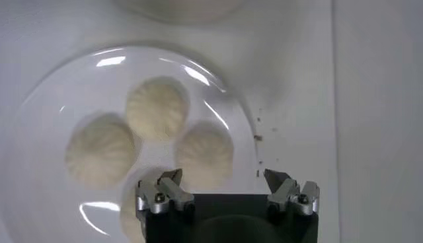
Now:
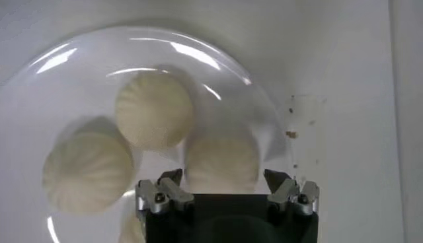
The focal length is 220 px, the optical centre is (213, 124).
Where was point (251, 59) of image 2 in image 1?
[231, 78]
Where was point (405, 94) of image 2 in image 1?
[343, 113]
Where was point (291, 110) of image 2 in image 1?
[258, 119]
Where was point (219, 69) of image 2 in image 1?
[206, 83]
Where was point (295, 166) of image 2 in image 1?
[260, 162]
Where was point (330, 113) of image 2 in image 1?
[288, 123]
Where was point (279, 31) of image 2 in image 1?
[253, 59]
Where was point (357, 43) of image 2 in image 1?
[310, 73]
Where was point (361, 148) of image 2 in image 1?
[310, 151]
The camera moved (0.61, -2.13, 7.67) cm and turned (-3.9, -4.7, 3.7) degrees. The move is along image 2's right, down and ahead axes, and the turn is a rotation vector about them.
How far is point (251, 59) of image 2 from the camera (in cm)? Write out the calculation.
Same point in image 1: (231, 78)
Lens distortion: small
With the camera's turn undone = (231, 78) rotated by (3.9, 4.7, -3.7) degrees = (246, 60)
Parallax in x = 246 − 251 = -5 px, too small to triangulate
Depth ≈ 25.9 cm
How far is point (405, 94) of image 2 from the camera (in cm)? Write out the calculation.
Same point in image 1: (343, 113)
Lens distortion: small
With the camera's turn undone = (343, 113) rotated by (3.9, 4.7, -3.7) degrees = (368, 87)
Parallax in x = 368 − 405 = -37 px
Pixels from centre = 368 − 213 = 155 px
Depth = (focal length × move right − pixels from centre × move ahead) / parallax = (220 × 0.61 − 155 × 7.67) / (-37) = (134.2 − 1188.85) / (-37) = -1054.65 / (-37) = 28.5 cm
